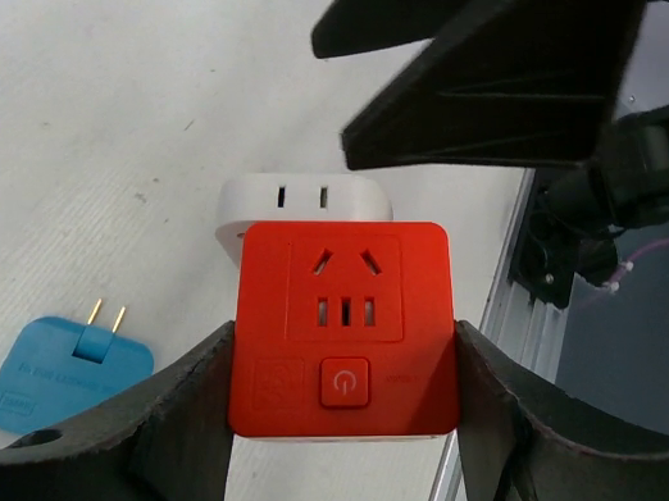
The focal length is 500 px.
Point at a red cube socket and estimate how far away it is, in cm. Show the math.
Pixel: (346, 353)
Opposite edges: (236, 329), (453, 329)
Span in pixels = 453 − 236 = 217 px
True span ≈ 5.8 cm
Depth = focal length × true span ÷ span in pixels = 500 × 5.8 ÷ 217 = 13.4 cm
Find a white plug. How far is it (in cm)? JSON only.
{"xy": [260, 196], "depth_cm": 16.1}
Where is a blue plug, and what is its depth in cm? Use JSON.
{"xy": [64, 365], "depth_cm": 24.4}
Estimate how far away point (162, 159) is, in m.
0.318
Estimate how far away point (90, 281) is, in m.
0.275
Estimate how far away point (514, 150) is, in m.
0.162
